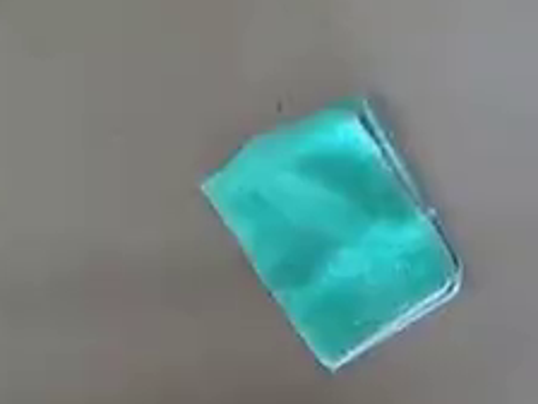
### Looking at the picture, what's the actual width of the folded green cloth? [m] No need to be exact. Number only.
0.12

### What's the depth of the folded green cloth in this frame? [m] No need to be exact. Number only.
0.59

